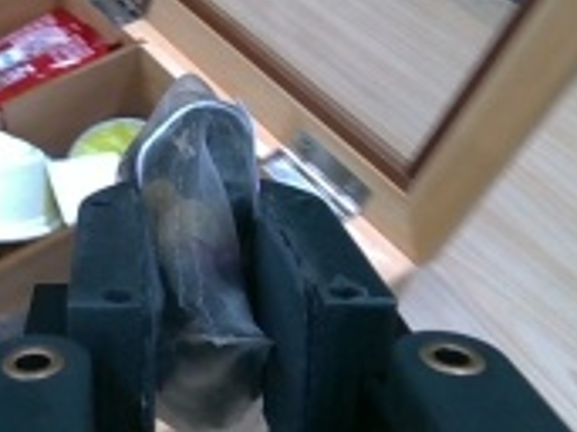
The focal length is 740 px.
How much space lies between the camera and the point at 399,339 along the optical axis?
7.9 cm

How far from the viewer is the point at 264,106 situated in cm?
28.6

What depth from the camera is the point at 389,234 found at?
262mm

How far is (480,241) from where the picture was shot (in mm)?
364

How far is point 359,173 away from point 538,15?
0.076 meters

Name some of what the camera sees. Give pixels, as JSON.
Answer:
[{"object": "dark clear-wrapped tea sachet", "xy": [197, 241]}]

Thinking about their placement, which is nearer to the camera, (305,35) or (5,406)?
(5,406)

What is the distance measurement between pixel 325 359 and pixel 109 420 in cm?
2.3

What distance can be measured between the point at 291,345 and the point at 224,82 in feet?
0.735

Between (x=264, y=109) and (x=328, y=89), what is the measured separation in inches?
1.00

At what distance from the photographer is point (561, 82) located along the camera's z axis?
225mm

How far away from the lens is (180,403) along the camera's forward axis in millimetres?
99

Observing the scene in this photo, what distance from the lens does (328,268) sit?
0.275ft

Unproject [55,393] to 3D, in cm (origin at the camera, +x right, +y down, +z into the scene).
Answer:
(-2.1, 1.6, 6.3)

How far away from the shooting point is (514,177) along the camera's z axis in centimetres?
39.2

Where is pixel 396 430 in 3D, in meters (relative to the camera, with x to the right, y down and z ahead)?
(0.010, 0.020, 0.074)

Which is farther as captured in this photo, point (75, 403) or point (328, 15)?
point (328, 15)

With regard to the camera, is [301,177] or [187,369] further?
[301,177]
